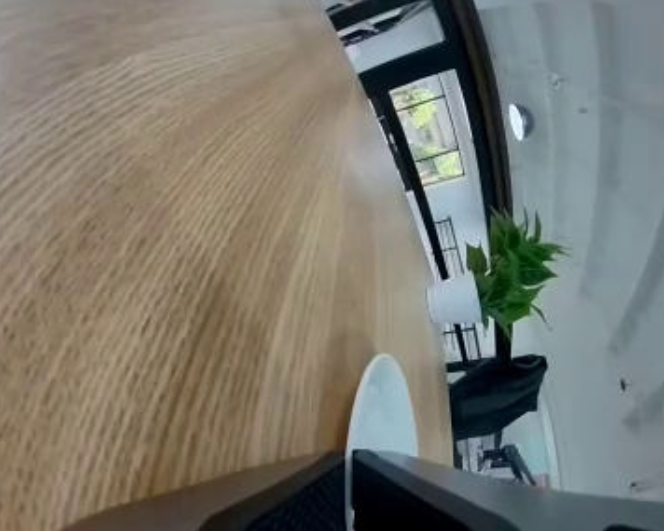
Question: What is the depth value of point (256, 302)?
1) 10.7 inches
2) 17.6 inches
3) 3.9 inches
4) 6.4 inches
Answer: 3

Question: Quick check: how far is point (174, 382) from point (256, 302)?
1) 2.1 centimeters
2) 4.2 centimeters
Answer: 2

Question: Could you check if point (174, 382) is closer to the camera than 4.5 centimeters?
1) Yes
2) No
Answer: 2

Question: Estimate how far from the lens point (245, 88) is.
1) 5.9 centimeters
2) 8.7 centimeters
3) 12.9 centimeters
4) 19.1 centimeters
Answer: 3

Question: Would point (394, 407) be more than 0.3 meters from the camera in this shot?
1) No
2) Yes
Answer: 1

